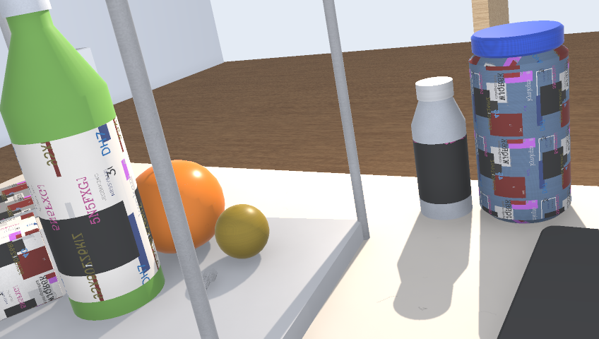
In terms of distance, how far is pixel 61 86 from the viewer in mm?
358

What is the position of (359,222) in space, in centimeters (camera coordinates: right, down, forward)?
(5.0, 4.4, 47.8)

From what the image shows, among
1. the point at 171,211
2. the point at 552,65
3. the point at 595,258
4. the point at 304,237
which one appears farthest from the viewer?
the point at 304,237

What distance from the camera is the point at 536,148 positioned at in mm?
431

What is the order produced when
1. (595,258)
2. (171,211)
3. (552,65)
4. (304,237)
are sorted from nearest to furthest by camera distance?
1. (171,211)
2. (595,258)
3. (552,65)
4. (304,237)

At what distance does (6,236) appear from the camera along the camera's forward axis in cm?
42.9

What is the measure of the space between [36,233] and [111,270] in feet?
0.255

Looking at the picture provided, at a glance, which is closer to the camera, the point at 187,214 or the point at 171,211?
the point at 171,211

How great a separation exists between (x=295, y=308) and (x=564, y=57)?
26.4 cm

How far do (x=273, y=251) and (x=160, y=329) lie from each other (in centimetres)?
11.2

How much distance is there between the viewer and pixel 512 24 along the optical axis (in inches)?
18.04

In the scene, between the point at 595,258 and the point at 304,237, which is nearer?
the point at 595,258

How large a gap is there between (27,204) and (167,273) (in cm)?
33.3

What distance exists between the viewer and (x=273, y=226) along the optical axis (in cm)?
50.0

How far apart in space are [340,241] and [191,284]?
204 millimetres

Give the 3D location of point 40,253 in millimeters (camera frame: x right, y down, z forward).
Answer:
(-195, 63, 432)

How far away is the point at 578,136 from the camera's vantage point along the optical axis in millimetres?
2316

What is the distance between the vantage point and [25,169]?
0.374 m

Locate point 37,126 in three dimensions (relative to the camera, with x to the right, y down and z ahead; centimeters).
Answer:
(-16.3, -2.7, 35.6)

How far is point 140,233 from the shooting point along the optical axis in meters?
0.408

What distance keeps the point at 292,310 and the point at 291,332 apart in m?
0.018

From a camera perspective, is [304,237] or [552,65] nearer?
[552,65]

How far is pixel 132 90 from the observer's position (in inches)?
9.22
